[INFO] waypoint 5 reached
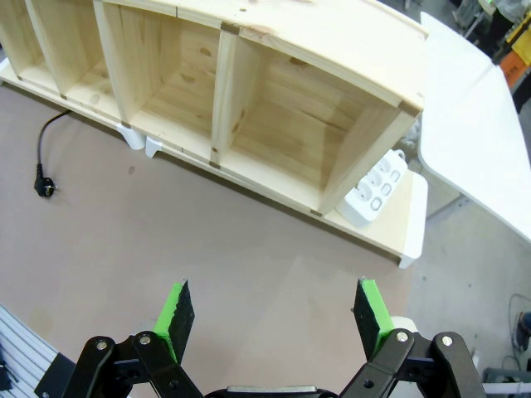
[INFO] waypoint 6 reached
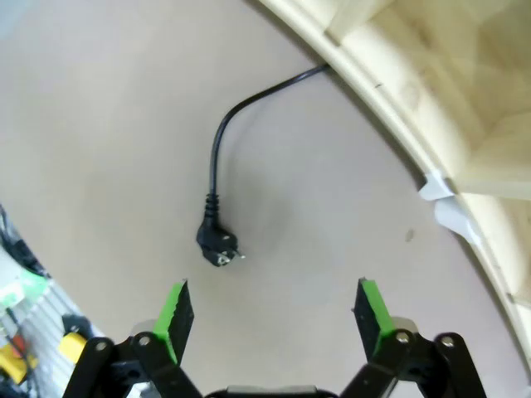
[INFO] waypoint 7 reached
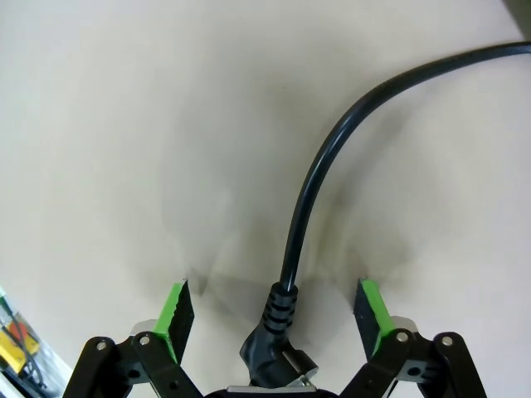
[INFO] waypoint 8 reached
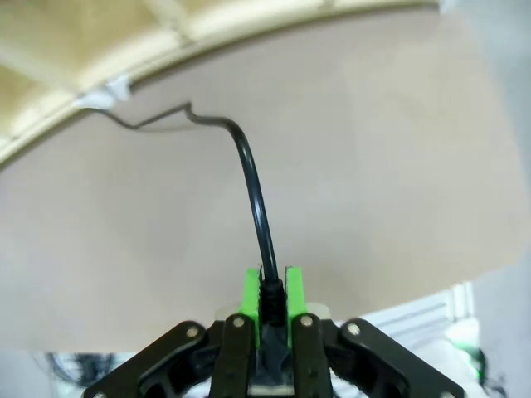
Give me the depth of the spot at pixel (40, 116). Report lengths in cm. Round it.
38
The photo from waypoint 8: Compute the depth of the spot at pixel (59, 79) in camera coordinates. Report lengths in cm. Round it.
32
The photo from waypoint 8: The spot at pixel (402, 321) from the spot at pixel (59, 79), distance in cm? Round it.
68
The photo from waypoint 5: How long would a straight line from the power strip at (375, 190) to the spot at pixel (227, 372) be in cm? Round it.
40
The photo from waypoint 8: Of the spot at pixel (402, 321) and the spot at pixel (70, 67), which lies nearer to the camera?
spot at pixel (70, 67)
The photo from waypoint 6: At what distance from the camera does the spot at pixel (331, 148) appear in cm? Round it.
32
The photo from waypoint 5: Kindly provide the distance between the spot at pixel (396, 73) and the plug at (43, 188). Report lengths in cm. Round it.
60
